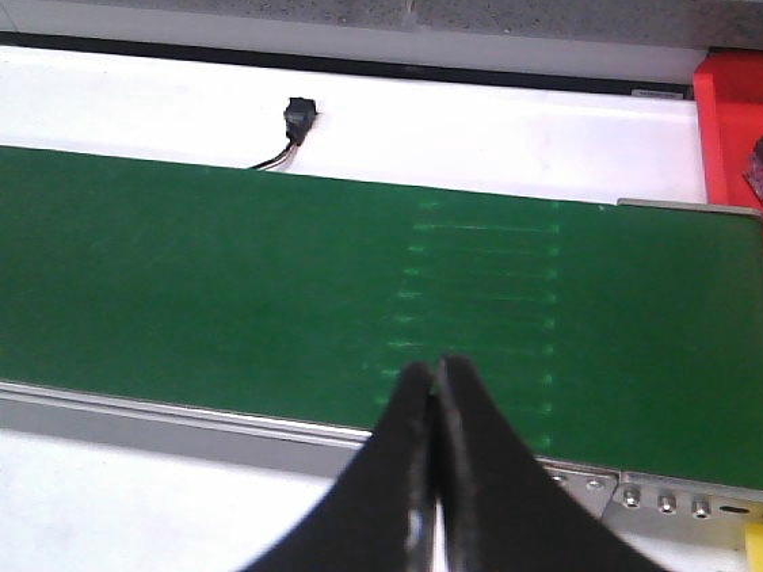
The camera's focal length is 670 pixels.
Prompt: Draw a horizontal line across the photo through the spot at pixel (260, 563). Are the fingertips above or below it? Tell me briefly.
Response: The fingertips appear above the spot at pixel (260, 563) in the photo.

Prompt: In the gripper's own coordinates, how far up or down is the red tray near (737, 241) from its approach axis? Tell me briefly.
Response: It's 6 centimeters down.

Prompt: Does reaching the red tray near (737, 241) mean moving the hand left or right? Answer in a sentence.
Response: To bring the tool in line with the red tray near (737, 241), nudge it right.

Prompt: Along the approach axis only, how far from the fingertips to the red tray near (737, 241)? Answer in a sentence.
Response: The approach depth from the fingertips to the red tray near (737, 241) is about 23 centimeters.

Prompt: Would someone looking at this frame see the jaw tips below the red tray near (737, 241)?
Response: Yes.

